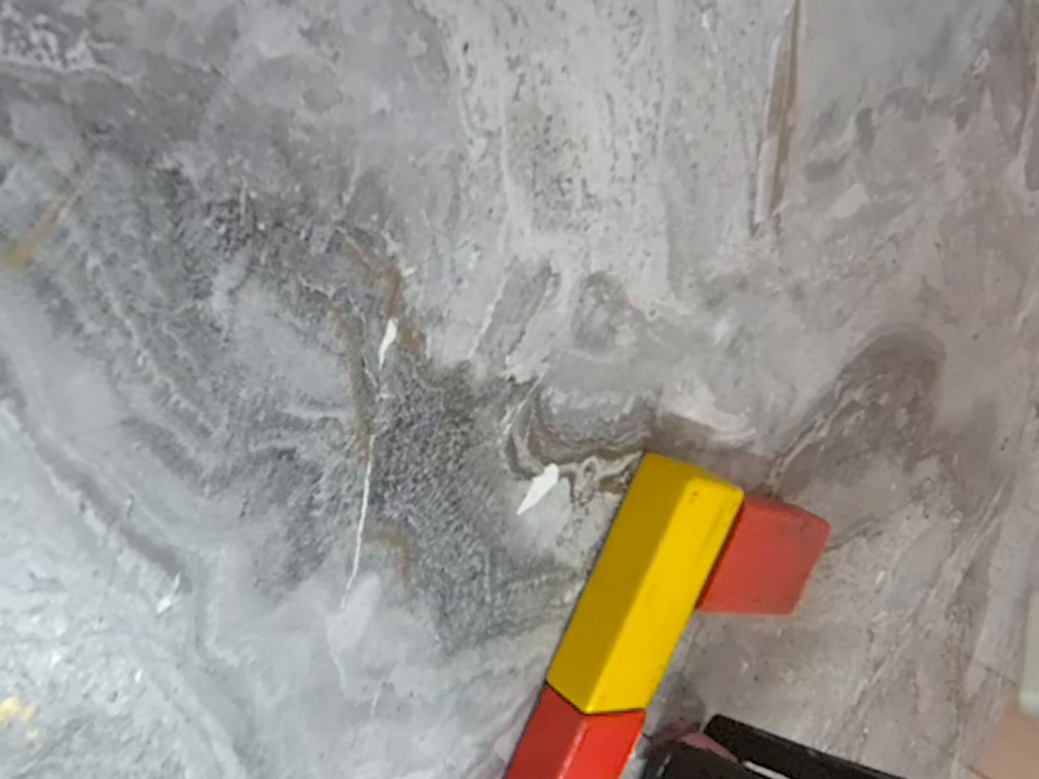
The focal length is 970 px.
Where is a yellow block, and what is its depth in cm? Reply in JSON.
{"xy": [680, 505], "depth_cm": 22.3}
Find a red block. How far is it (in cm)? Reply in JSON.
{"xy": [575, 752], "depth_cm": 23.3}
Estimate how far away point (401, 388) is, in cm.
17.0
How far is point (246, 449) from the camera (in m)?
0.153
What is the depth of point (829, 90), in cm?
22.4
